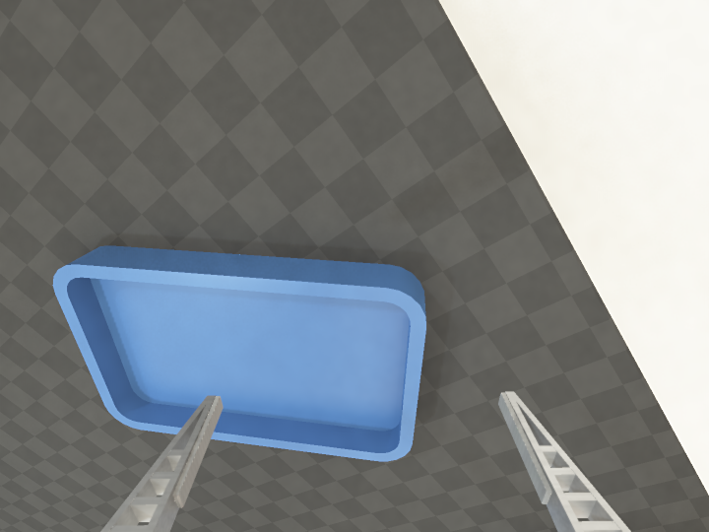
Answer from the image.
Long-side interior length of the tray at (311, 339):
21 cm
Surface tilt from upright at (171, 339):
90 deg
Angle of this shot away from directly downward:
29 deg
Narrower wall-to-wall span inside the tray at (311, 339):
12 cm
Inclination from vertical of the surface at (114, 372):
0 deg
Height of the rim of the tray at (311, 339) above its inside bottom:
2 cm
